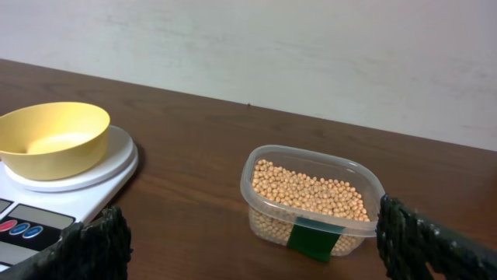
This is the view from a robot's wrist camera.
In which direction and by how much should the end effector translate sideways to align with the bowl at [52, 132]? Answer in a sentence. The off-center distance of the bowl at [52, 132] from the gripper centerline is 25.5 cm left.
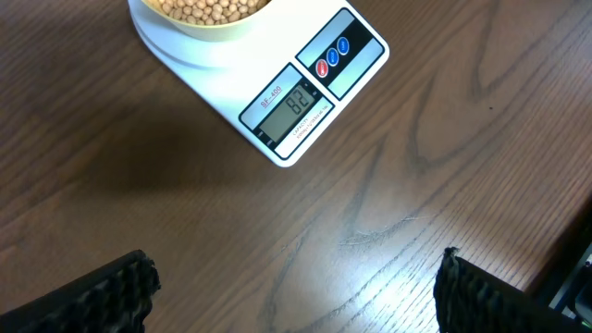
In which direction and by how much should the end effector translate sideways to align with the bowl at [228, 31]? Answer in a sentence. The off-center distance of the bowl at [228, 31] from the gripper centerline is 5.0 cm left.
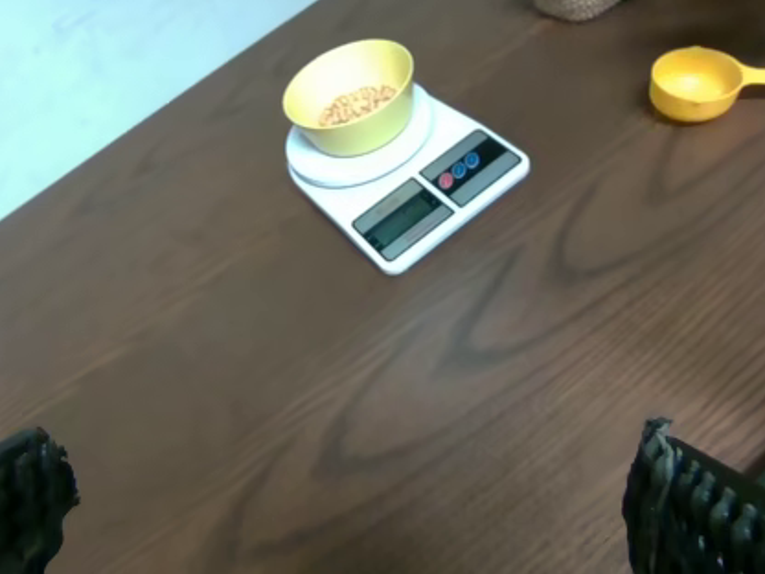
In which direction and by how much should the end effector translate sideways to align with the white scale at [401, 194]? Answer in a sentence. The off-center distance of the white scale at [401, 194] from the gripper centerline is 4.2 cm right.
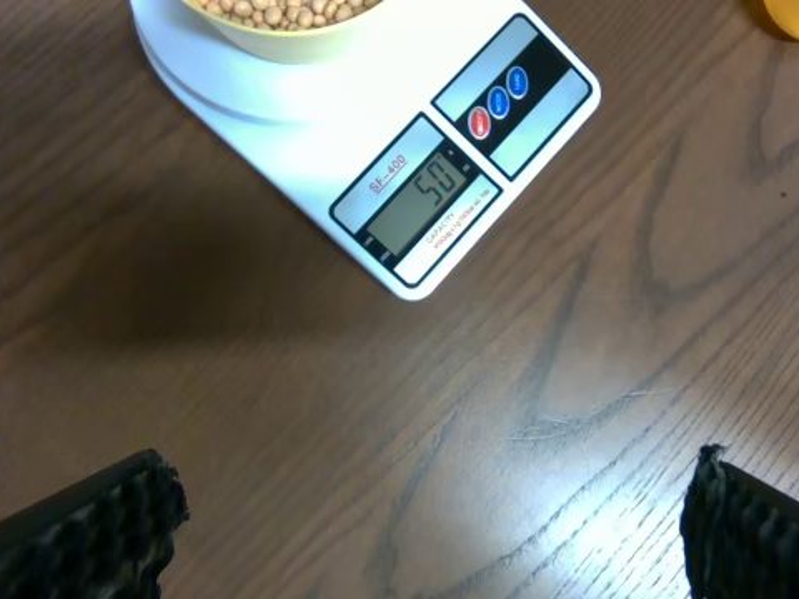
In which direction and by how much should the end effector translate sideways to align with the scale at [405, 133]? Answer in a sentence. The off-center distance of the scale at [405, 133] from the gripper centerline is 1.5 cm left.
